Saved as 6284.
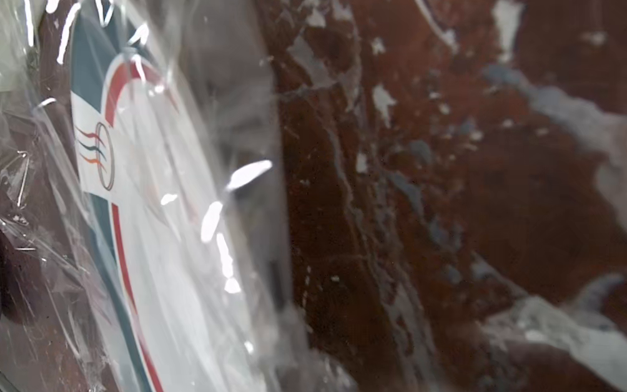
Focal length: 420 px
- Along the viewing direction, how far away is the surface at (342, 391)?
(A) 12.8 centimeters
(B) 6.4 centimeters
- (A)
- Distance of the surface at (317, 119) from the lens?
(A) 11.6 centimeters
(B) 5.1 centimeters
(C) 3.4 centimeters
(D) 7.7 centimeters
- (A)
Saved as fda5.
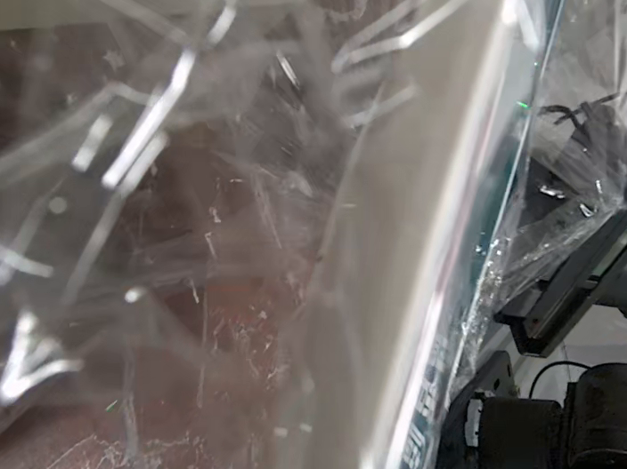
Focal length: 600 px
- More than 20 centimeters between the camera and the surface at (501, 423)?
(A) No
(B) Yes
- (B)
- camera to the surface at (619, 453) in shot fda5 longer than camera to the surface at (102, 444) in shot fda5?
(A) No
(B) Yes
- (B)
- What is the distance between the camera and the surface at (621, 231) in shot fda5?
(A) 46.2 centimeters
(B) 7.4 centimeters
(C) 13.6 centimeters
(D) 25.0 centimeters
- (D)
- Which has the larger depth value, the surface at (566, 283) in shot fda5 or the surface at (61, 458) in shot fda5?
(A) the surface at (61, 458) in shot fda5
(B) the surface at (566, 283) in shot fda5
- (B)
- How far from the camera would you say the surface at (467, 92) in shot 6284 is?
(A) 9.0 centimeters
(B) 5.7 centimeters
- (A)
